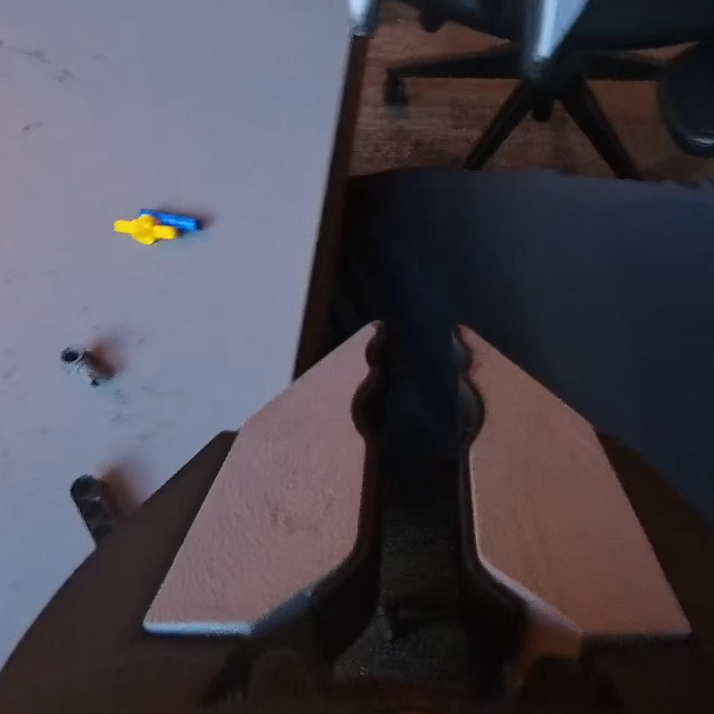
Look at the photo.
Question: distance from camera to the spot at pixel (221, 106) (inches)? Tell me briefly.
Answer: The estimated depth of the spot at pixel (221, 106) from the camera is 9.7 inches.

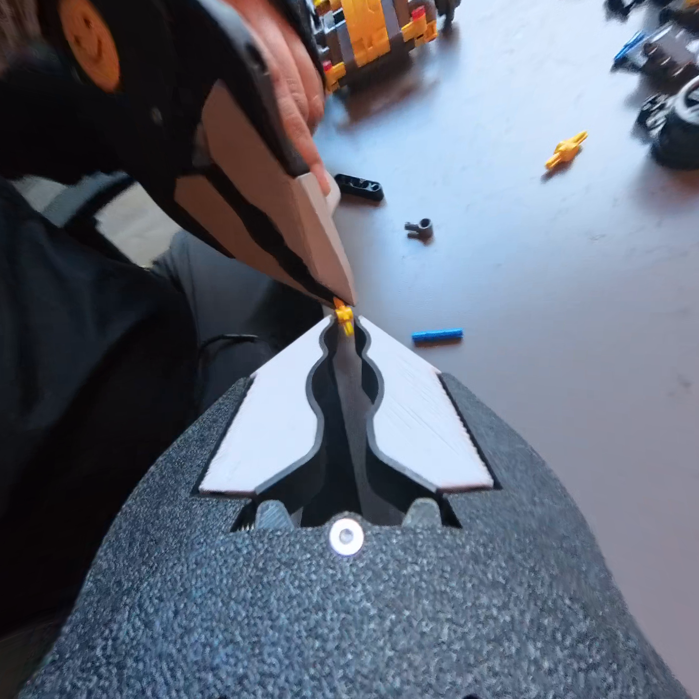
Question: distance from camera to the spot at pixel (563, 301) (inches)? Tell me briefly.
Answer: The estimated depth of the spot at pixel (563, 301) from the camera is 5.1 inches.

